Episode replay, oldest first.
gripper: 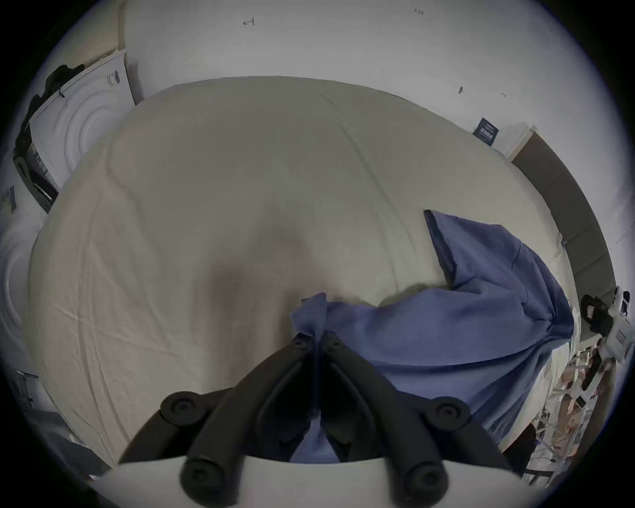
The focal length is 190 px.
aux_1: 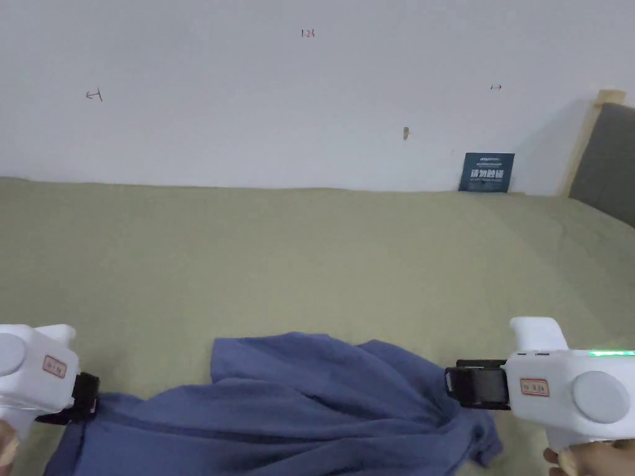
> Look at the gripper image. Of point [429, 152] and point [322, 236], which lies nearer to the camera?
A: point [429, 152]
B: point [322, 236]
B
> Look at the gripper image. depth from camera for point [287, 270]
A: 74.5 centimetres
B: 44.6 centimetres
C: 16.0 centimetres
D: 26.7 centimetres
C
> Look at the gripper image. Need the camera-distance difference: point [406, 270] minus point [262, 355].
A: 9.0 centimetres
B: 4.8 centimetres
B
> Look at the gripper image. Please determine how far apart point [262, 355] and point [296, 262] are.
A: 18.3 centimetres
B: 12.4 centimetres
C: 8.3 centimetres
C
